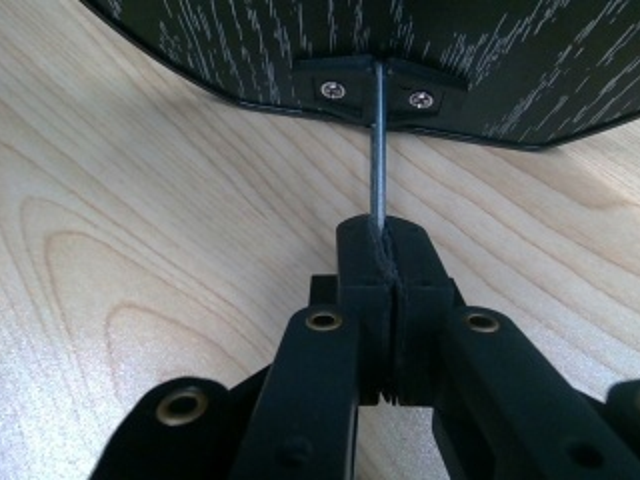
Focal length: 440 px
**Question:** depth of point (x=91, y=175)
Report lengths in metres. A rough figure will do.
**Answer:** Roughly 0.13 metres.

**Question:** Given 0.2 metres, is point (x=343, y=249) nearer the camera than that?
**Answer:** Yes.

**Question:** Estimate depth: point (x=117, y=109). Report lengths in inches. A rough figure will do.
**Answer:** Roughly 6 inches.

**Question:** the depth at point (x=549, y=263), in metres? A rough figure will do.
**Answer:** Roughly 0.12 metres.

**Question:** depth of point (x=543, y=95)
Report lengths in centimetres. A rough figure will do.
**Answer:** Roughly 11 centimetres.

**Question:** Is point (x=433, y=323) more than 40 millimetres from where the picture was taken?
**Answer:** Yes.

